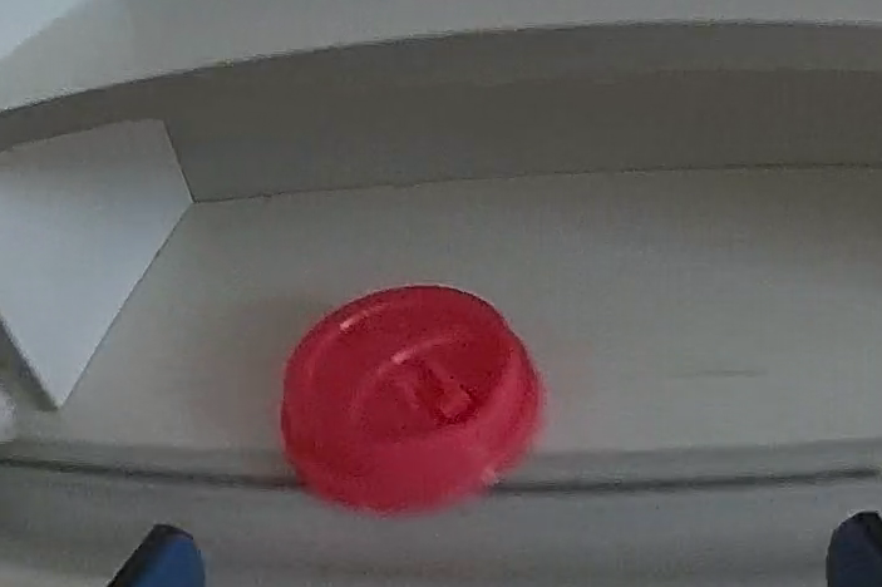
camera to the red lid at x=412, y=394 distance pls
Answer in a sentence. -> It's about 9.0 in away.
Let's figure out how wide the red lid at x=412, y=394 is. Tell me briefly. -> Looks like 3.2 in.
